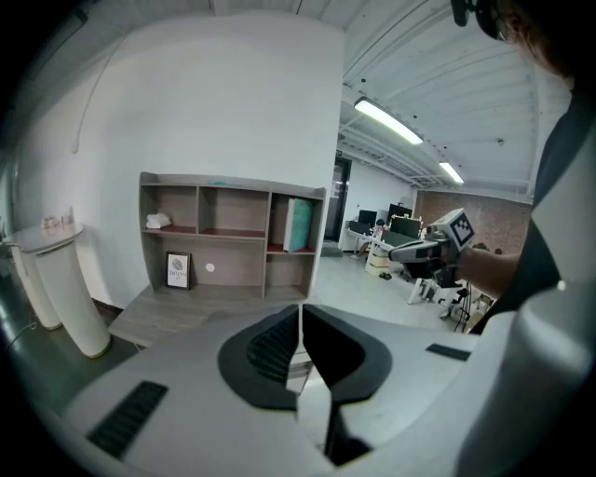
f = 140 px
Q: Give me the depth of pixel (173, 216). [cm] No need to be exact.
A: ~59 cm
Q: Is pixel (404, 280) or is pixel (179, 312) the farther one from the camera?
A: Pixel (404, 280)
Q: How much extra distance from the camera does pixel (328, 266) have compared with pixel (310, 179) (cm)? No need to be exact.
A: ~232 cm
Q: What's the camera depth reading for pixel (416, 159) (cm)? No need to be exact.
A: ~268 cm
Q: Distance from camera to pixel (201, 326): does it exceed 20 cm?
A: Yes
